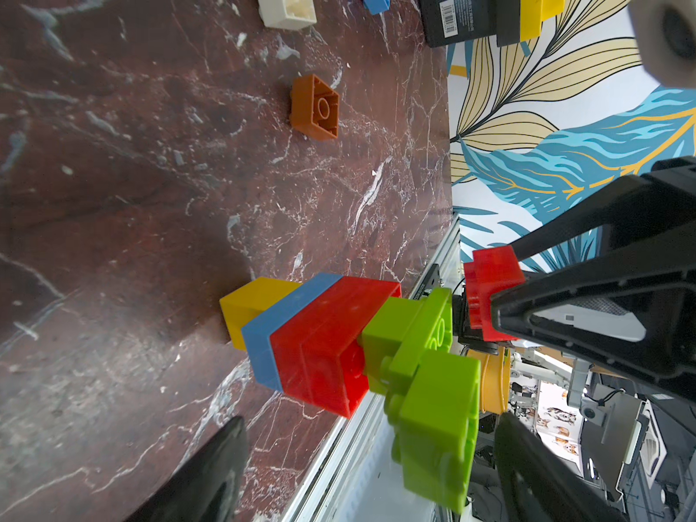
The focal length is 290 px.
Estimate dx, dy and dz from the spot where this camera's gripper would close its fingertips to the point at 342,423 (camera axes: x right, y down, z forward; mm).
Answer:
(-13, 111, 218)

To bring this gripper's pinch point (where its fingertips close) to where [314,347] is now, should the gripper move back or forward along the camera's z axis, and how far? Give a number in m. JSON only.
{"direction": "forward", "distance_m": 0.028}

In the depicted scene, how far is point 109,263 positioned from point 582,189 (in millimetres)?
719

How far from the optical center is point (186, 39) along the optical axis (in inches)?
6.20

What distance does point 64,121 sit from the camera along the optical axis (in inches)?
4.84

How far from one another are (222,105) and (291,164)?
0.06 meters

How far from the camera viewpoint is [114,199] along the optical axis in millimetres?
138

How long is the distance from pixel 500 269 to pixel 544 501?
0.279ft

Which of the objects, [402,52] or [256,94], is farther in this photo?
[402,52]

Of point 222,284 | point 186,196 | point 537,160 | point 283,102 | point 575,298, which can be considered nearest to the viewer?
point 575,298

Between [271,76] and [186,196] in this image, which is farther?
[271,76]

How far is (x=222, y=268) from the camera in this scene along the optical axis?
7.22 inches

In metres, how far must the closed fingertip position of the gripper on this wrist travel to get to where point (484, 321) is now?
0.07

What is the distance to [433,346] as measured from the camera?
121 mm

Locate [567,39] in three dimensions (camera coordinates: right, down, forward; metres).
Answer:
(0.378, -0.355, 0.469)

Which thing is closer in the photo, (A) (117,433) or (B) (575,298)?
(B) (575,298)

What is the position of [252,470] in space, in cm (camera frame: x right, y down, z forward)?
(-6.6, 13.9, 21.5)

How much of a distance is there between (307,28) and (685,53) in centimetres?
22.7

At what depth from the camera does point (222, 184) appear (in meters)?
0.18

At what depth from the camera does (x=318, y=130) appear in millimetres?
216

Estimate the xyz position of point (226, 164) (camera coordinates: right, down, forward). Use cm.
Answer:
(-7.2, -5.4, 18.1)

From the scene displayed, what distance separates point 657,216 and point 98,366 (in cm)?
25.8

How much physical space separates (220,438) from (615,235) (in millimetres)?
182

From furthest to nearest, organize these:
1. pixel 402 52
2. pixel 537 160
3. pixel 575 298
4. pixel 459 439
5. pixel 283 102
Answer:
1. pixel 537 160
2. pixel 402 52
3. pixel 283 102
4. pixel 575 298
5. pixel 459 439

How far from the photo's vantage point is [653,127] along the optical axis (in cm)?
45.6

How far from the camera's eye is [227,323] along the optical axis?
182 mm

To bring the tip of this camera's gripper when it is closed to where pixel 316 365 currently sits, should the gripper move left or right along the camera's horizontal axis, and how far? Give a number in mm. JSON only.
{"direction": "left", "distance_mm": 21}
